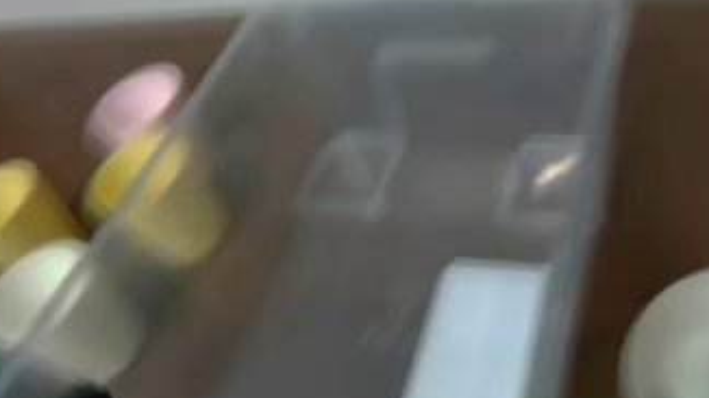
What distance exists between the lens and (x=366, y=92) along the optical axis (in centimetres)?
53.9

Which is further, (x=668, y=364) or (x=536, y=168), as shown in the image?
(x=536, y=168)

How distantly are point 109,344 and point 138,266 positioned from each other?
0.056 meters

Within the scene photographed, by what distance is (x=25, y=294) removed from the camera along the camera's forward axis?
50.6cm

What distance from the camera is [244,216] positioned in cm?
53.9

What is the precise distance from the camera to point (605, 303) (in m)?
0.425

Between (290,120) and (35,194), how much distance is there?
0.200 m

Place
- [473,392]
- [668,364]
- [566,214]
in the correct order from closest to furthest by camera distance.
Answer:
[668,364], [473,392], [566,214]

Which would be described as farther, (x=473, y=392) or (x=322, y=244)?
(x=322, y=244)

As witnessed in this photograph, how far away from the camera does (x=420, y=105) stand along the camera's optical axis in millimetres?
526

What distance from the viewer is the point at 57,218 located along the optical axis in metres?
0.584

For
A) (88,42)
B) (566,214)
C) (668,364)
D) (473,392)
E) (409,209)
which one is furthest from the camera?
(88,42)

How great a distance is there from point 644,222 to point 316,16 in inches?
10.48

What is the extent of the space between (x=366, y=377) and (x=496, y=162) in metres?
0.190

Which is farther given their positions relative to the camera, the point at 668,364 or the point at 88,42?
the point at 88,42

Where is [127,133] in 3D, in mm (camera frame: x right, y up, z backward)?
(-182, 53, -603)

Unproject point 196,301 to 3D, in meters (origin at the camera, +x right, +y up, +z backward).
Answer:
(-0.115, -0.077, -0.549)

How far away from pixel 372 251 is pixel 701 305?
0.231 metres

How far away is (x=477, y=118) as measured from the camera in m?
0.515

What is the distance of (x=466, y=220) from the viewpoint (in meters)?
0.503

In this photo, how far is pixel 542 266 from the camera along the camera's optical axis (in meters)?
0.456

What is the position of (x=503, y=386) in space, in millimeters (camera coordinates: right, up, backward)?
(90, -112, -415)
